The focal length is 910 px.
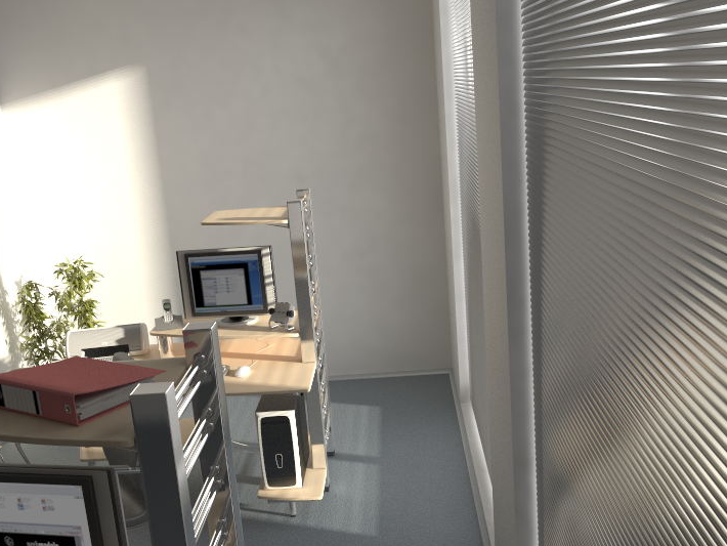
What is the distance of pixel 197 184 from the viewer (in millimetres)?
6365

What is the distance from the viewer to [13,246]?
630 centimetres

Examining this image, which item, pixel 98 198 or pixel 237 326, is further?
pixel 98 198

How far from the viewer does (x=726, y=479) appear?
1.11m

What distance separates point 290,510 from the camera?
14.9ft

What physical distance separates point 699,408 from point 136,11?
564 cm

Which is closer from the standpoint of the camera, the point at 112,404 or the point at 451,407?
the point at 112,404

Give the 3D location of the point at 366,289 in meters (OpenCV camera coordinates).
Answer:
(0.02, 0.12, 6.49)

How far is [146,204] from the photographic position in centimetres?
640

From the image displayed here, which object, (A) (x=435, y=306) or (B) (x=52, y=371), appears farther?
(A) (x=435, y=306)

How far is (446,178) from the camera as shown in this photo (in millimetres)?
5697

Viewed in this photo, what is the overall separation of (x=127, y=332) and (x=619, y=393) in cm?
380

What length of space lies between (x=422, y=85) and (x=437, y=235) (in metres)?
1.02

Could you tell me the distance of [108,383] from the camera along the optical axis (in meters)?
1.95

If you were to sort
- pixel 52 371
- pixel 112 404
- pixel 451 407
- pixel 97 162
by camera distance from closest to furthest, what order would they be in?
1. pixel 112 404
2. pixel 52 371
3. pixel 451 407
4. pixel 97 162

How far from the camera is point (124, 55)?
6193 millimetres

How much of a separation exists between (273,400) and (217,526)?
92.7 inches

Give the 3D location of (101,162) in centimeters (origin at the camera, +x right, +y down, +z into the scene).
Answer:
(-183, -77, 635)

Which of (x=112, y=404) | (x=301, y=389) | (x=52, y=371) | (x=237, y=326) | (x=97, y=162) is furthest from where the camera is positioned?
(x=97, y=162)

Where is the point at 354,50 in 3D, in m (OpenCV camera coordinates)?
(-0.06, -1.48, 6.14)

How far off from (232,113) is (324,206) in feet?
2.91

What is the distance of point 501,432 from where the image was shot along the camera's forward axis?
3231mm

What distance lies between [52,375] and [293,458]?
2.58 metres
